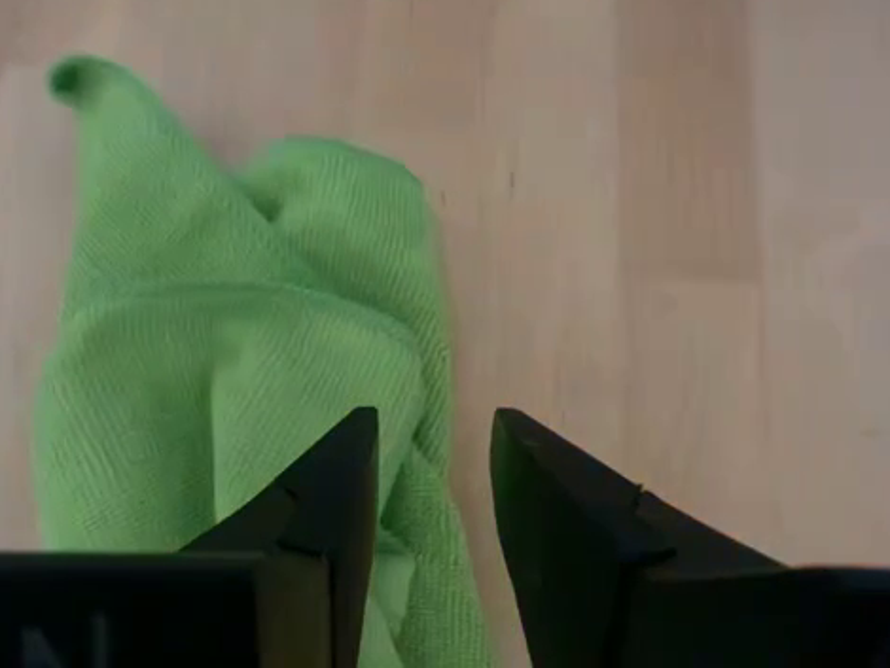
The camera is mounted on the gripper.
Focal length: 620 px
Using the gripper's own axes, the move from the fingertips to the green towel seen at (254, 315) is 4cm to the left, 0cm up and 6cm forward.
